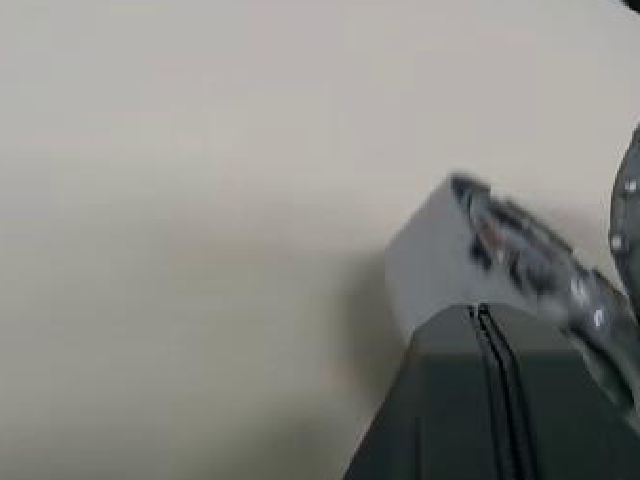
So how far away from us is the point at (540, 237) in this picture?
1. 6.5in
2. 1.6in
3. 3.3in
1
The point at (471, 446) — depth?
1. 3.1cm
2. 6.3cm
2
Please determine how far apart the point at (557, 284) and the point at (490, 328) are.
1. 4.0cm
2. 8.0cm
2
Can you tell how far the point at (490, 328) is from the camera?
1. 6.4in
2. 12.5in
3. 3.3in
3
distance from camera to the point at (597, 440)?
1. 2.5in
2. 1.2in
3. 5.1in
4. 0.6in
1
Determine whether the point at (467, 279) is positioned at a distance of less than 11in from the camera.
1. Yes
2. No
1
